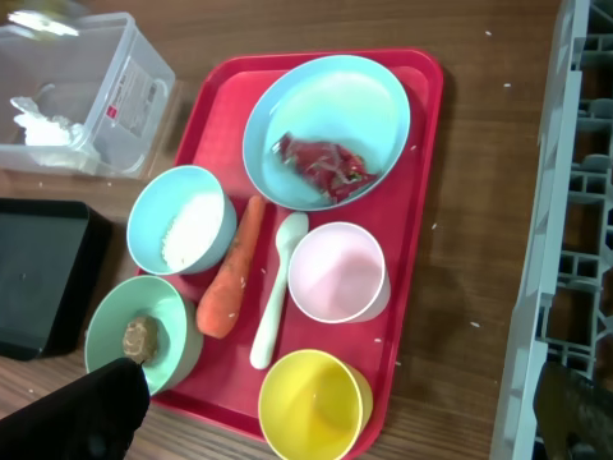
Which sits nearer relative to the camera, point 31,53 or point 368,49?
point 368,49

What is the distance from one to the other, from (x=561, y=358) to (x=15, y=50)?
77.6 centimetres

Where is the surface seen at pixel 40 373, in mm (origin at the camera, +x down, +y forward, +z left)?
(167, 500, 307)

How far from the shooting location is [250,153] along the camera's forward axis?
1.540 feet

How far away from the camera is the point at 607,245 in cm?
30.4

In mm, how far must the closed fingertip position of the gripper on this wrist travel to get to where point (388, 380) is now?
268

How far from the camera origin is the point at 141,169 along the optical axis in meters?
0.54

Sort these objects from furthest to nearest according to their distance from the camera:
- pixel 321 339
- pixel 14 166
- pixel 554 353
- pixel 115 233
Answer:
pixel 14 166 > pixel 115 233 > pixel 321 339 > pixel 554 353

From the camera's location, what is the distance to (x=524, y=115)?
379 mm

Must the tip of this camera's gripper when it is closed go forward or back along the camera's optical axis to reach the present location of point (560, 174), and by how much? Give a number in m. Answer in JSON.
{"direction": "forward", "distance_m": 0.158}

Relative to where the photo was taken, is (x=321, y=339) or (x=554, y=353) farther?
(x=321, y=339)

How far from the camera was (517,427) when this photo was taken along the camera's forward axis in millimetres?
224

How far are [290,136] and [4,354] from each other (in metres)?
0.41

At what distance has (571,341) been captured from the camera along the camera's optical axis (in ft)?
1.00

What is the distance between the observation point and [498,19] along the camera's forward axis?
1.388 ft

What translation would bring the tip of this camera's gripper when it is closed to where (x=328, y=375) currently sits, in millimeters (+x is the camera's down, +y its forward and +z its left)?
(86, 248, -12)

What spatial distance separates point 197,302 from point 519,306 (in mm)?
310

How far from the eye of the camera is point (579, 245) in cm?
32.4

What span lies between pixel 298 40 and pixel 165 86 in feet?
0.61

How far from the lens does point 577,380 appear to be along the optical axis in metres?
0.08

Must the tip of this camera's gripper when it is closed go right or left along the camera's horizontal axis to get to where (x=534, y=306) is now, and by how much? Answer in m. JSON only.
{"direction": "right", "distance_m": 0.134}

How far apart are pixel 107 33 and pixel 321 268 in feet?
1.38

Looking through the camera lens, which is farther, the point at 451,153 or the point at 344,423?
the point at 451,153

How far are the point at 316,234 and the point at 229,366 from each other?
6.80 inches

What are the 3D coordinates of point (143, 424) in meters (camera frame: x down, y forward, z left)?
(0.196, 0.427, 0.162)

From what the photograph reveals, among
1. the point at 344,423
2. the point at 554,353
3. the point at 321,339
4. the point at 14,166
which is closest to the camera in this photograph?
the point at 554,353

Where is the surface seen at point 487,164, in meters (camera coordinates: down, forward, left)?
(-0.062, 0.378, -0.171)
